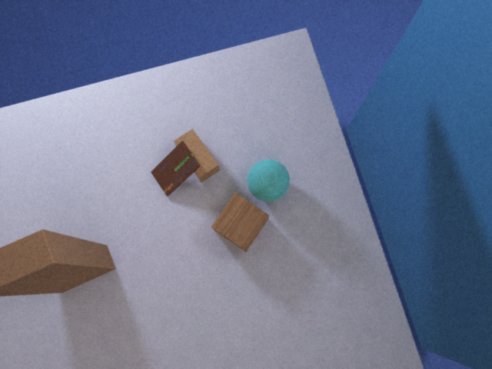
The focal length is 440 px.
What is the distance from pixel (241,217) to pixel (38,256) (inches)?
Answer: 11.4
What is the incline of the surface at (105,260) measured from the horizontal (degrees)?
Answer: 90
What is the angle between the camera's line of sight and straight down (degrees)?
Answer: 13
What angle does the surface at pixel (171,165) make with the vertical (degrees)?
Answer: 59
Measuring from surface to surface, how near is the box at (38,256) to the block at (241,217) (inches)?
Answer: 6.5
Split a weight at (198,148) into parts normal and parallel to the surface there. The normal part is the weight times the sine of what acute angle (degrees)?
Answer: 90
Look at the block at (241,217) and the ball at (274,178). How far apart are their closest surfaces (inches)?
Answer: 0.5
